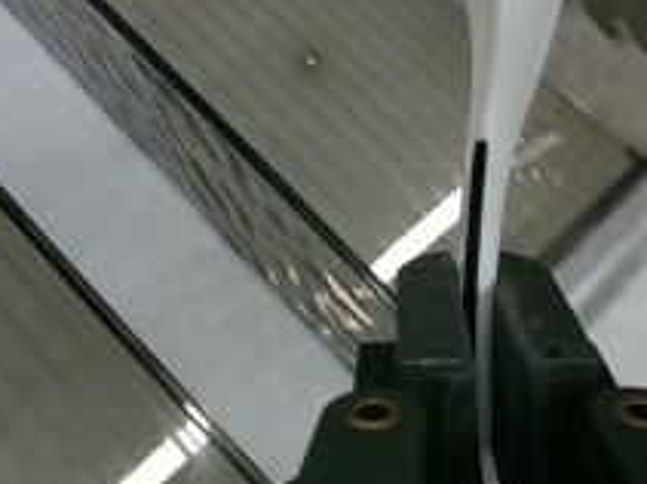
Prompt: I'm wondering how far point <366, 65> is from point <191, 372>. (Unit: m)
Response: 0.142 metres.

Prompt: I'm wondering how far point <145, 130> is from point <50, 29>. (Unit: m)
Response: 0.053 metres.

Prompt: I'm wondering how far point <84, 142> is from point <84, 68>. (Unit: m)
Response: 0.027 metres.

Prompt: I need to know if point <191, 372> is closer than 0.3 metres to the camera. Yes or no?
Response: Yes.

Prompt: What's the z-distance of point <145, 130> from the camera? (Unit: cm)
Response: 23.3 centimetres.

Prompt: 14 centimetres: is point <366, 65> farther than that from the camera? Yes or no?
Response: Yes.

